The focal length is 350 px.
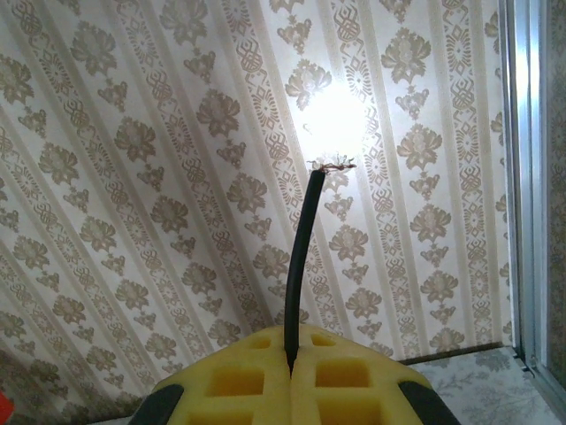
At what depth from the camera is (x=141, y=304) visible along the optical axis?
0.67 m

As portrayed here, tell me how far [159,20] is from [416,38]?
1.169ft

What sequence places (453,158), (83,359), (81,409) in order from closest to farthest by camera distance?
(453,158)
(83,359)
(81,409)

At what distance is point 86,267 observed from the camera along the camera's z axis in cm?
63.9

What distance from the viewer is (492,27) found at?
46.3cm

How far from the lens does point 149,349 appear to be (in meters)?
0.71

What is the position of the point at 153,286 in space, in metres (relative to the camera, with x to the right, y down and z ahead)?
(-0.250, 0.140, 0.652)

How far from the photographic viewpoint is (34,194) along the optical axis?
58.2 cm

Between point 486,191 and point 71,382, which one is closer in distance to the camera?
point 486,191

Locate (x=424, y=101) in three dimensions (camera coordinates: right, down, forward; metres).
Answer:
(0.205, -0.163, 0.504)

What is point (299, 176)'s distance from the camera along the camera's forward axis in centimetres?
55.7

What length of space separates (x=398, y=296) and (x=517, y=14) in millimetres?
466

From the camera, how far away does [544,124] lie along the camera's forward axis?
18.60 inches

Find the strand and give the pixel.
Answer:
[301,257]

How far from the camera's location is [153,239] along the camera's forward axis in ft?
2.01

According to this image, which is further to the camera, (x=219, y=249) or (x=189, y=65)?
(x=219, y=249)

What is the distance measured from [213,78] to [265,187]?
0.18 metres

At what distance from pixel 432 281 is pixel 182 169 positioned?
18.99 inches
